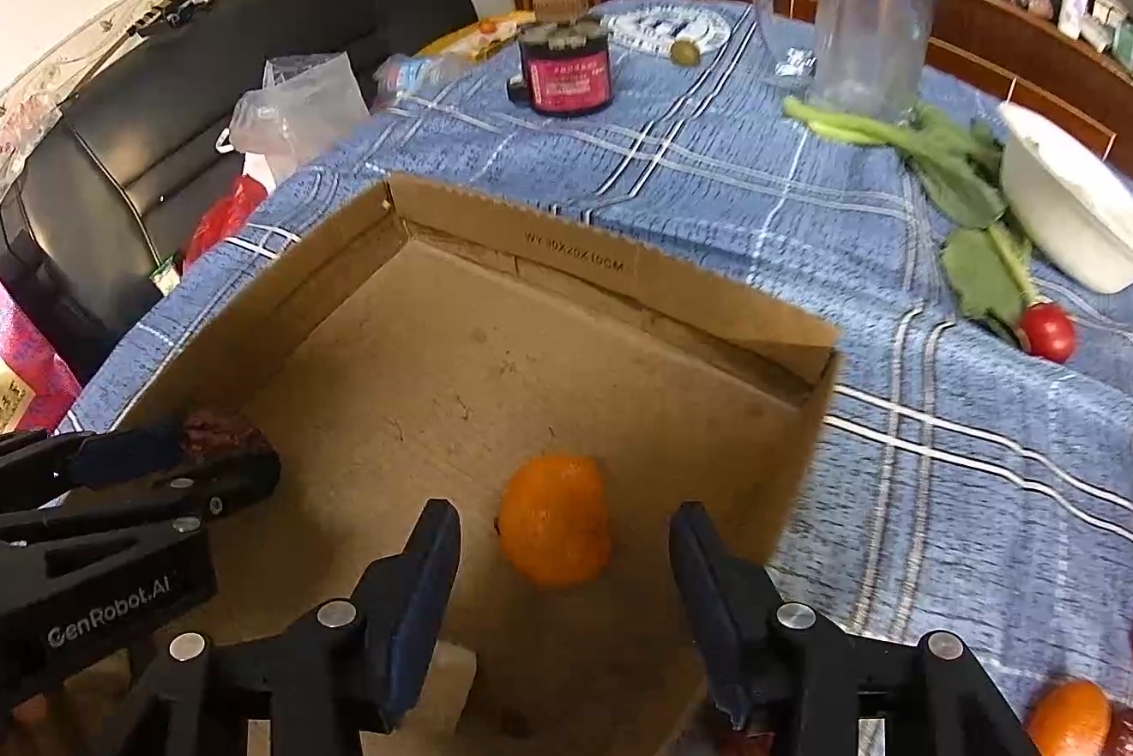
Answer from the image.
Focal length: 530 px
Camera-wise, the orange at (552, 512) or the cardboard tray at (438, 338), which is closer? Closer: the orange
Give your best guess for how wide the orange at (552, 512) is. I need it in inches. 1.1 inches or so.
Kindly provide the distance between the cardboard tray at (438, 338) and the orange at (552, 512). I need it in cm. Just about 10.5 centimetres.
